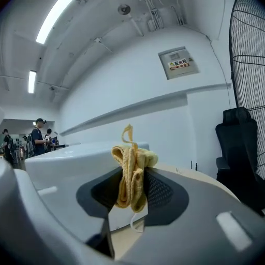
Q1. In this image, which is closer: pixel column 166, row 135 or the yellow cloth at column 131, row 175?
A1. yellow cloth at column 131, row 175

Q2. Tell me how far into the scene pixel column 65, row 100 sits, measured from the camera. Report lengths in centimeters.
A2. 273.1

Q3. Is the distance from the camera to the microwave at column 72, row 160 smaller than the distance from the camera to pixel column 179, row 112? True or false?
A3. True.

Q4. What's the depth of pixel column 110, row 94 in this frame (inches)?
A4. 51.8

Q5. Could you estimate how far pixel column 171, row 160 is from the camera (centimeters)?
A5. 99.4

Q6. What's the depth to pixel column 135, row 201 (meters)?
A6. 0.082

